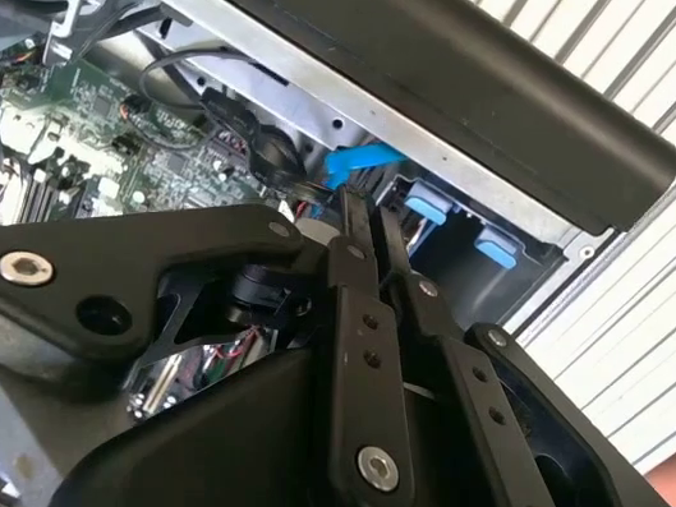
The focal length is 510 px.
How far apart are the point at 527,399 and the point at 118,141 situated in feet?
1.046

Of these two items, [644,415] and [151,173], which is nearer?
[151,173]

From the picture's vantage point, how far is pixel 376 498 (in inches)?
2.50

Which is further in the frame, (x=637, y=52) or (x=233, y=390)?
(x=637, y=52)

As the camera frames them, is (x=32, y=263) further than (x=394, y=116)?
No

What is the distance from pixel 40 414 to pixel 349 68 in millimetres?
131

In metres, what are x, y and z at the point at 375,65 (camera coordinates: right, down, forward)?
(0.012, -0.059, 0.158)

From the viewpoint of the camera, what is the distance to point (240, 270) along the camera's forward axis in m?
0.109

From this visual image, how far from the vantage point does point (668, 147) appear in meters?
0.165

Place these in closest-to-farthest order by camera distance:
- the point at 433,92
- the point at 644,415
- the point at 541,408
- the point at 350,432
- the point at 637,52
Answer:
the point at 350,432 → the point at 541,408 → the point at 433,92 → the point at 637,52 → the point at 644,415

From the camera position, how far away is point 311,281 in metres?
0.120

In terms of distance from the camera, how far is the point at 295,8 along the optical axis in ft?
0.503

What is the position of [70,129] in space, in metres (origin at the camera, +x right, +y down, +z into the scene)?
(-0.185, -0.086, 0.349)

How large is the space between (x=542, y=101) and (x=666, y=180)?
0.050m

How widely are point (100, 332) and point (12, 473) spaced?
0.020m

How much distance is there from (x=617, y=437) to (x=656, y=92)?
0.288 metres

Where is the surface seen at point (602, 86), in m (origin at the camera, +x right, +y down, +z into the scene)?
(0.159, -0.101, 0.297)

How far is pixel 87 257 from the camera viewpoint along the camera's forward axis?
80mm

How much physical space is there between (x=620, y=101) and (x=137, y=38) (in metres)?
0.306

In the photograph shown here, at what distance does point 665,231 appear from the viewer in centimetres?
33.4

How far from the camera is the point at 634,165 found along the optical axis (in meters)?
0.163

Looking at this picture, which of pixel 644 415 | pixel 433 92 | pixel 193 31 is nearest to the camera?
pixel 433 92

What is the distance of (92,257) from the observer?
0.081 metres
